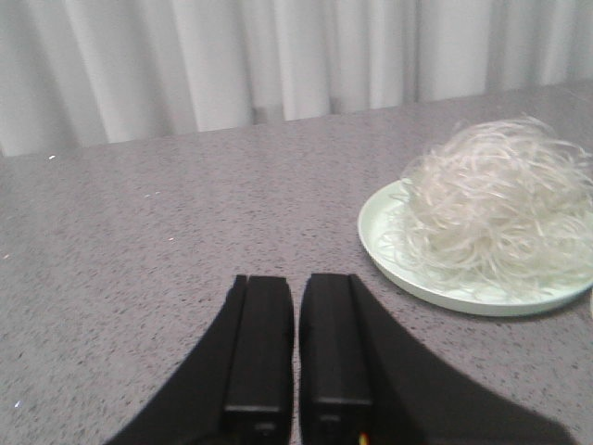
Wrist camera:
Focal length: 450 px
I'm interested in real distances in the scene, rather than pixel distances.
* **est. distance the point at (8,78) to the point at (259,295):** 67.0 cm
* **direct distance the point at (85,394)–the point at (226,151):** 36.1 cm
* **nearer item, the point at (259,295) vs the point at (468,326):** The point at (259,295)
* **depth at the point at (226,151):** 59.2 cm
* **closer to camera (the point at (8,78) vs the point at (85,394)):** The point at (85,394)
* **the point at (211,356) vs the point at (385,91) nearer:** The point at (211,356)
